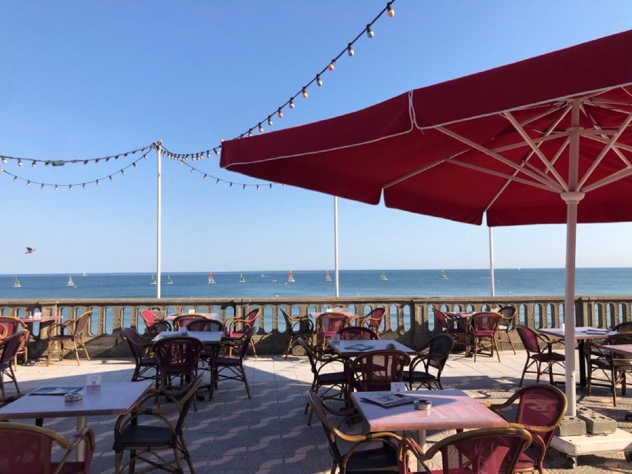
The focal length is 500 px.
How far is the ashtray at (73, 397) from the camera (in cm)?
308.1
